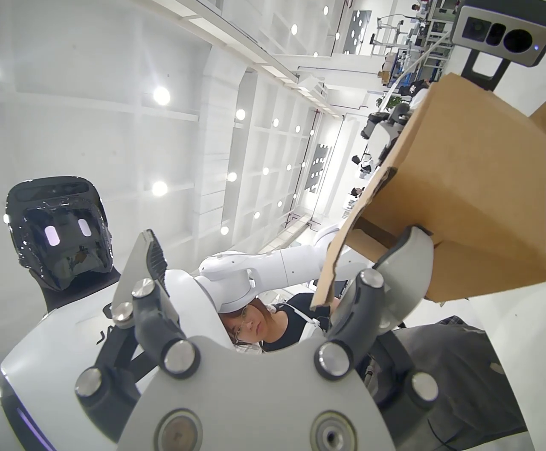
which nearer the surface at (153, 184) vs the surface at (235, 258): the surface at (235, 258)
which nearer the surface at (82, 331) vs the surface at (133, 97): the surface at (82, 331)
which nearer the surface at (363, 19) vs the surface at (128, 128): the surface at (128, 128)
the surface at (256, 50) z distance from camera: 374 cm
